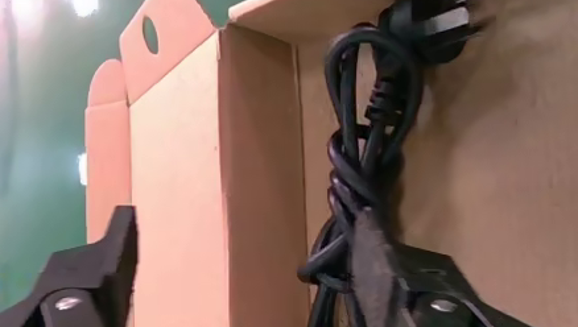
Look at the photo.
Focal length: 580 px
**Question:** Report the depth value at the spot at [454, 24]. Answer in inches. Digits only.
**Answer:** 9.8

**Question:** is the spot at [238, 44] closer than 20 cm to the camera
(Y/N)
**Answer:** N.

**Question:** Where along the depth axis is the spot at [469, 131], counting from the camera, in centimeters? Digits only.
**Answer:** 26.7

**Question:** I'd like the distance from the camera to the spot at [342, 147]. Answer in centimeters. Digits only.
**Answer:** 28.3

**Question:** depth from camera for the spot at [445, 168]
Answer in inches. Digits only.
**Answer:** 10.7

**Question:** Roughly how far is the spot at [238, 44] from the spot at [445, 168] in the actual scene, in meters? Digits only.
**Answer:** 0.125

